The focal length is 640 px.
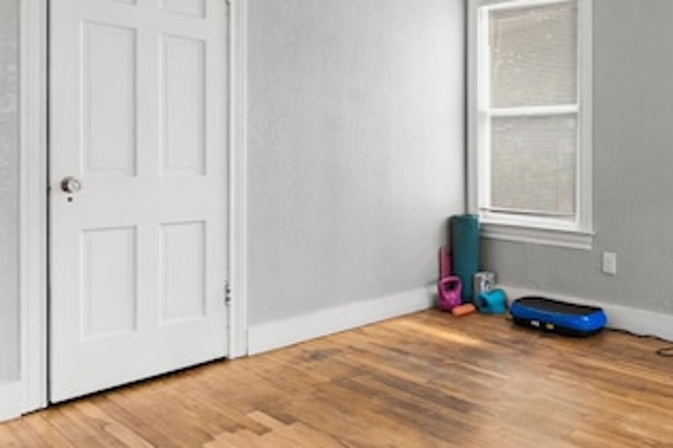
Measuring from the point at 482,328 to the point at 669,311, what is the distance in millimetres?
1142

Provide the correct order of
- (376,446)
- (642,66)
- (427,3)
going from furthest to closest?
(427,3) > (642,66) > (376,446)

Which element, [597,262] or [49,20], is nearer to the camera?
[49,20]

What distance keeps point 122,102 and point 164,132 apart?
234 millimetres

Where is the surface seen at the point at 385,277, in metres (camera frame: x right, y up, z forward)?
(0.34, -0.34, 4.24)

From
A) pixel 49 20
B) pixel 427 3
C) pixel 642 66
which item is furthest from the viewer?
pixel 427 3

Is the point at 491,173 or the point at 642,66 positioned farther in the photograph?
the point at 491,173

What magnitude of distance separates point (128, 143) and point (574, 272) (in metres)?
2.67

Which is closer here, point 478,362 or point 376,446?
point 376,446

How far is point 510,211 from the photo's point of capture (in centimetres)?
442

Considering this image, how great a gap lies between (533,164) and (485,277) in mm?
855

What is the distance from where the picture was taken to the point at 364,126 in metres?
4.03

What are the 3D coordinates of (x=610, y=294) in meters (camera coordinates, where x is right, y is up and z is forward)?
(1.70, -0.44, 3.75)

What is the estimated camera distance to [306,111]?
376 cm

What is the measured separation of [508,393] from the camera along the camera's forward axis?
2.88 meters

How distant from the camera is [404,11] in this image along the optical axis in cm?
416

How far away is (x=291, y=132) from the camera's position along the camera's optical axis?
3713 millimetres

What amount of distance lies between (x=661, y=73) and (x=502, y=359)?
1.87 m

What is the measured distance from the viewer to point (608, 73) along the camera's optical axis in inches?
142

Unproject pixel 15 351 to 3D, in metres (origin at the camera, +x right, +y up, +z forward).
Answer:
(-1.24, -0.50, 2.96)

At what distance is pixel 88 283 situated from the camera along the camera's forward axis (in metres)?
3.12

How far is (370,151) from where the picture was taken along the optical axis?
13.4ft

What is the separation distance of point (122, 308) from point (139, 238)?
1.06 feet
